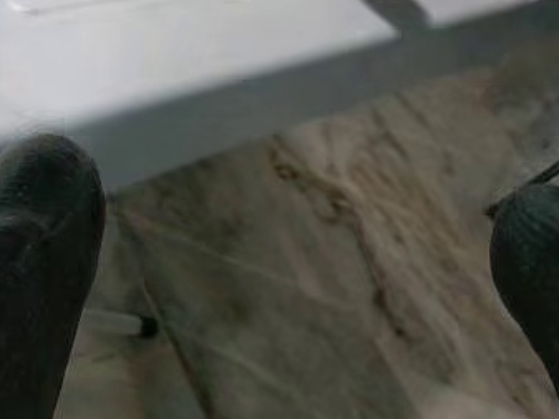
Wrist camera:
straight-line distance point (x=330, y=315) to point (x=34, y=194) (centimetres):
97.3
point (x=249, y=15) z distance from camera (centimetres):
19.2
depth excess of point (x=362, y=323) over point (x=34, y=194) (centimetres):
97.0
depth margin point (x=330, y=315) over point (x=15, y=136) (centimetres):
89.4
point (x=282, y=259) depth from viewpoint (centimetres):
104.9
